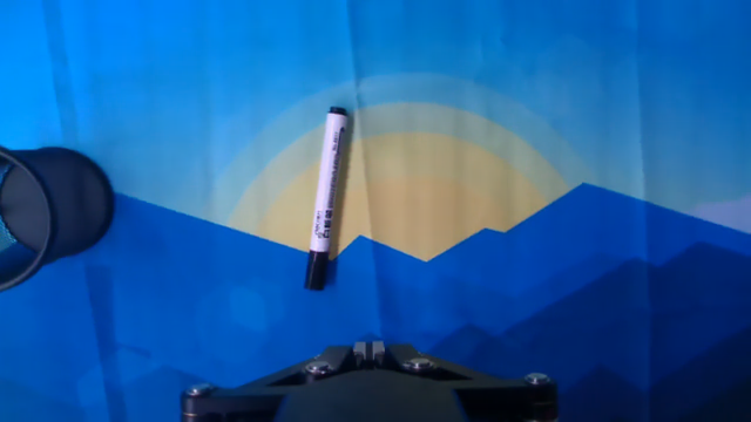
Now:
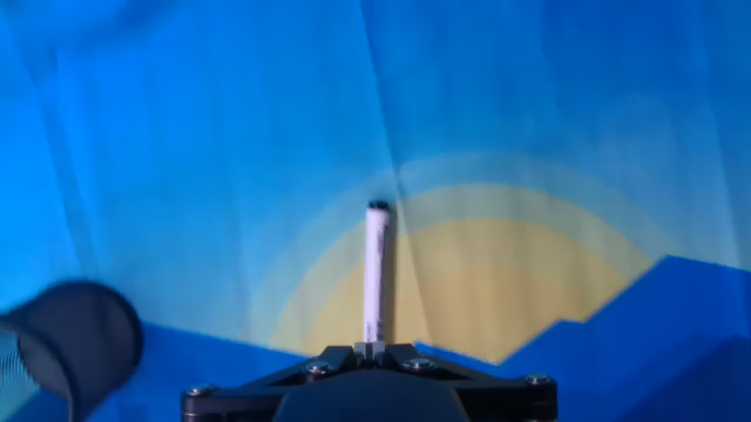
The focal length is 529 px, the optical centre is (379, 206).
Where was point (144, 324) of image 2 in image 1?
[117, 194]
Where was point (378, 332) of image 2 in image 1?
[326, 219]
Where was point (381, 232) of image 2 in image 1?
[338, 134]
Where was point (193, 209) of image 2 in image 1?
[170, 95]
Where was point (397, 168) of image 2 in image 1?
[357, 80]
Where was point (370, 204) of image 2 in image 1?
[330, 109]
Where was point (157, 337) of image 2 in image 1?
[127, 207]
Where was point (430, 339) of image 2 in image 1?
[371, 233]
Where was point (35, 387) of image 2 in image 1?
[13, 240]
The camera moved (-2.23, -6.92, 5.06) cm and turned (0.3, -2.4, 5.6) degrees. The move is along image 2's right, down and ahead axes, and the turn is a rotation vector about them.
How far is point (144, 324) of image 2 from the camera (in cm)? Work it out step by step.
In image 1: (117, 194)
Lens distortion: small
With the camera's turn undone = (117, 194) rotated by (-0.3, 2.4, -5.6) degrees = (144, 221)
Shift in y = 221 - 324 = -103 px
Pixels from centre = 221 - 206 = 15 px
Depth = (focal length × move down - pixels from centre × move ahead) / shift = (529 × (-6.92) - 15 × 5.06) / (-103) = (-3660.68 - 75.9) / (-103) = -3736.58 / (-103) = 36.3 cm
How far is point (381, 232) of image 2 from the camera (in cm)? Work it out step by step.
In image 1: (338, 134)
Lens distortion: small
With the camera's turn undone = (338, 134) rotated by (-0.3, 2.4, -5.6) degrees = (354, 140)
Shift in y = 140 - 232 = -92 px
Pixels from centre = 140 - 206 = -66 px
Depth = (focal length × move down - pixels from centre × move ahead) / shift = (529 × (-6.92) - (-66) × 5.06) / (-92) = (-3660.68 - (-333.96)) / (-92) = -3326.72 / (-92) = 36.2 cm
